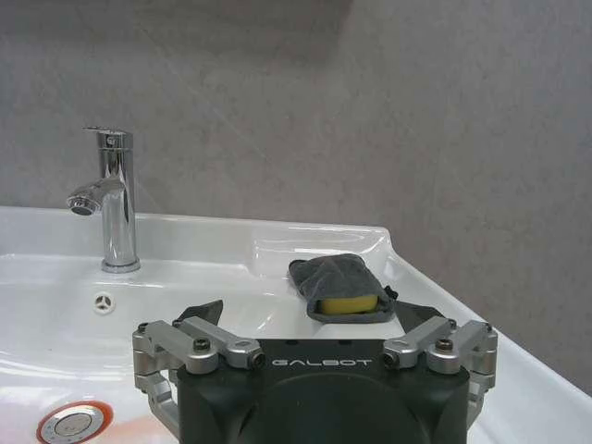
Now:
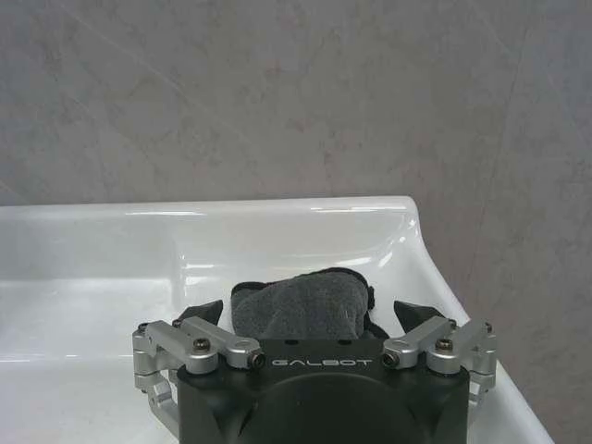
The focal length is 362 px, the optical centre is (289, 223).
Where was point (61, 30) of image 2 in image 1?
[214, 123]
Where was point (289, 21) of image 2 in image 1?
[327, 131]
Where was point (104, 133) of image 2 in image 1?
[221, 176]
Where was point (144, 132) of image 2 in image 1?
[243, 178]
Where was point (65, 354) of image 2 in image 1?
[199, 287]
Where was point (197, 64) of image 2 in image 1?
[279, 146]
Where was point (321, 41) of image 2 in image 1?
[342, 142]
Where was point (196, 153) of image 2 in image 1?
[269, 192]
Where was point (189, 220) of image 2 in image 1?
[262, 228]
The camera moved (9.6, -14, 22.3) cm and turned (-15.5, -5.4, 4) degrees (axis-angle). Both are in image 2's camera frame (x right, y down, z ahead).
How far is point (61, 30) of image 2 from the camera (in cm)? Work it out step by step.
Match in image 1: (214, 123)
Lens distortion: small
With the camera's turn undone = (214, 123) rotated by (15.5, 5.4, -4) degrees = (231, 14)
Disparity in x = 231 − 61 = 170 px
Pixels from centre = 231 − 289 = -58 px
Depth = (focal length × move right − pixels from centre × move ahead) ÷ disparity = (362 × 9.6 − (-58) × 22.3) ÷ 170 = (3475.2 − (-1293.4)) ÷ 170 = 4768.6 ÷ 170 = 28.1 cm
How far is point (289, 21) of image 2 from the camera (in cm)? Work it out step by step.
Match in image 1: (327, 131)
Lens distortion: small
With the camera's turn undone = (327, 131) rotated by (15.5, 5.4, -4) degrees = (358, 9)
Disparity in x = 358 − 289 = 69 px
Pixels from centre = 358 − 289 = 69 px
Depth = (focal length × move right − pixels from centre × move ahead) ÷ disparity = (362 × 9.6 − 69 × 22.3) ÷ 69 = (3475.2 − 1538.7) ÷ 69 = 1936.5 ÷ 69 = 28.1 cm
